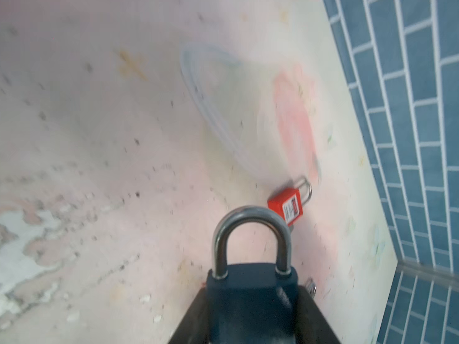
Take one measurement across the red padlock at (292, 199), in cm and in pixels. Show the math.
True size ~ 4.3 cm
Edges: (285, 188), (301, 214)
Size in pixels = sqrt((301 - 285)**2 + (214 - 188)**2) = 31 px
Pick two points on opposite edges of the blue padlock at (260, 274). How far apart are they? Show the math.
True size ~ 3.8 cm
Edges: (208, 276), (297, 274)
Size in pixels = sqrt((297 - 208)**2 + (276 - 274)**2) = 89 px
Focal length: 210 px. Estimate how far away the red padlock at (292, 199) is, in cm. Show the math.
Distance = focal length * true size / size in pixels = 210 * 4.3 / 31 = 29.1 cm
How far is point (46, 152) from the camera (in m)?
0.139
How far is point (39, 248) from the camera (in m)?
0.138
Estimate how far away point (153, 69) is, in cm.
18.1
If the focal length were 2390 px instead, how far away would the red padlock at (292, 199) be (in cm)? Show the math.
Distance = focal length * true size / size in pixels = 2390 * 4.3 / 31 = 331.5 cm
